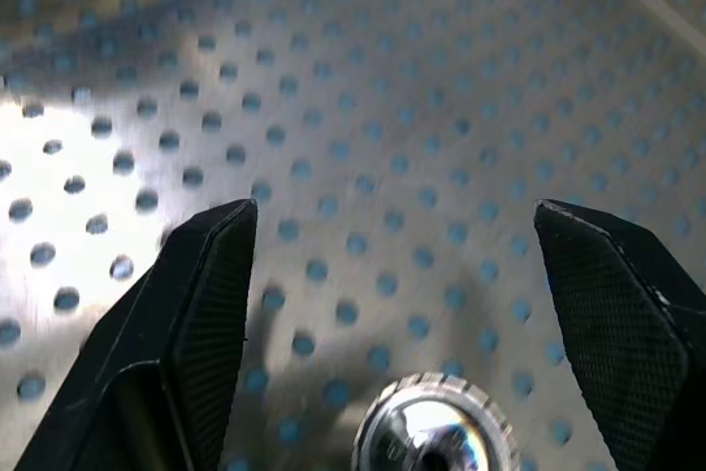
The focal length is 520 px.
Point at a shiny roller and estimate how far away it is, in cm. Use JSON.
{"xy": [427, 430], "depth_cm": 12.8}
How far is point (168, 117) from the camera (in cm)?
17.5
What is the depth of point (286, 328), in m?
0.15
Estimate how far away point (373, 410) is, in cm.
13.4
